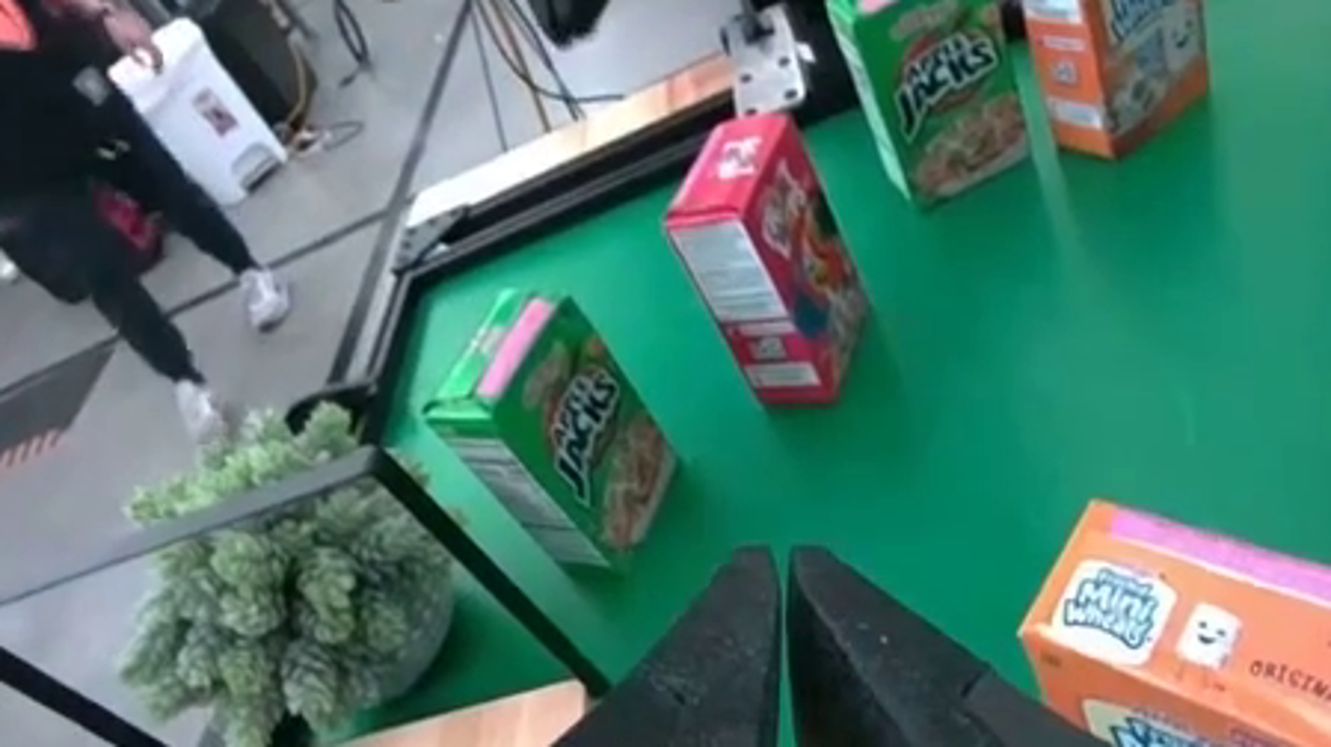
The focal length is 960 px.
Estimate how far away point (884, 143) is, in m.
0.523
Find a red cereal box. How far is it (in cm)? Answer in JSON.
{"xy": [754, 232], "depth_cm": 40.6}
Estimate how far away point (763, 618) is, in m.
0.084
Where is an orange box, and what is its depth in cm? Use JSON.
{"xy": [1222, 650], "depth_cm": 19.7}
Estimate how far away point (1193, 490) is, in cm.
35.9
